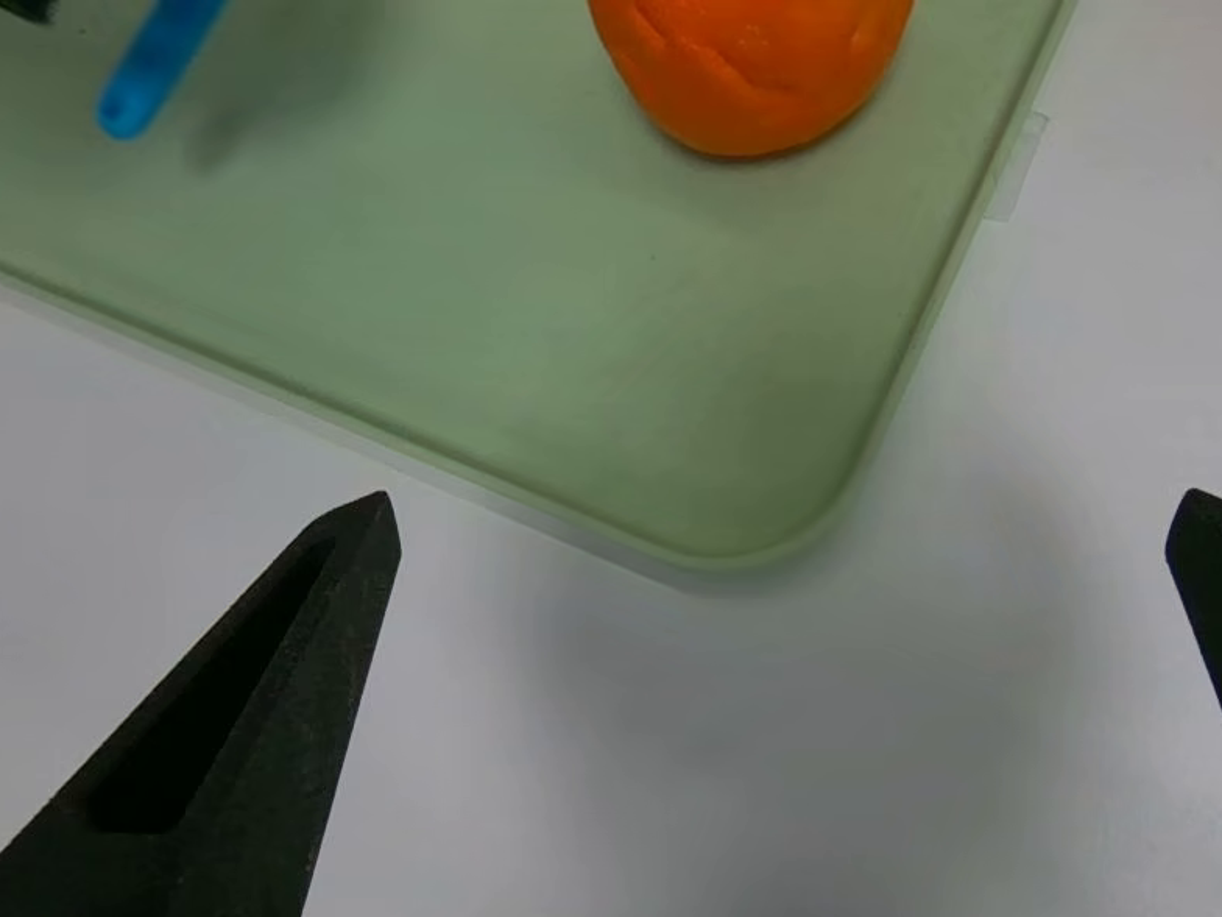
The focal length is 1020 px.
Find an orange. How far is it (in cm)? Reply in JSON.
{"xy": [750, 72], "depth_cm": 20.9}
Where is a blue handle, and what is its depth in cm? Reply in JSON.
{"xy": [161, 52], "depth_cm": 25.9}
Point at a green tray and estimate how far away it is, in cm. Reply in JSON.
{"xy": [404, 228], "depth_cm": 27.4}
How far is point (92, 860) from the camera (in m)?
0.07
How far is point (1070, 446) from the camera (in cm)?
22.6
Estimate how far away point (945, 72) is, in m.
0.25
